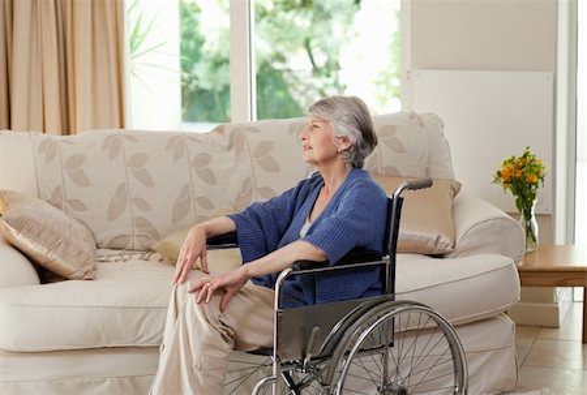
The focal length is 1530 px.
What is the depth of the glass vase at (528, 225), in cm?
610.7
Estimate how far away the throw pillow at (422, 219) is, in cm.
519.1
